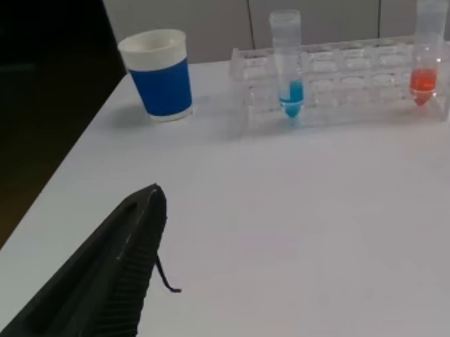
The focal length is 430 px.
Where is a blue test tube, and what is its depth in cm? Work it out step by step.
Location: (284, 17)
Opposite edges: (284, 9), (288, 115)
Apparent size = sqrt((288 - 284)^2 + (115 - 9)^2) = 106 px
Actual size ≈ 10.7 cm
Depth = focal length * actual size / apparent size = 430 * 10.7 / 106 = 43.4 cm
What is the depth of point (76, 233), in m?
0.388
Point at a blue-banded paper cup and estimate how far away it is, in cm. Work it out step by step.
Location: (153, 51)
Opposite edges: (151, 31), (159, 120)
Apparent size = sqrt((159 - 151)^2 + (120 - 31)^2) = 89 px
Actual size ≈ 10.7 cm
Depth = focal length * actual size / apparent size = 430 * 10.7 / 89 = 51.7 cm
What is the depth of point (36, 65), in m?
3.101
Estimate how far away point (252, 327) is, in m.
0.297
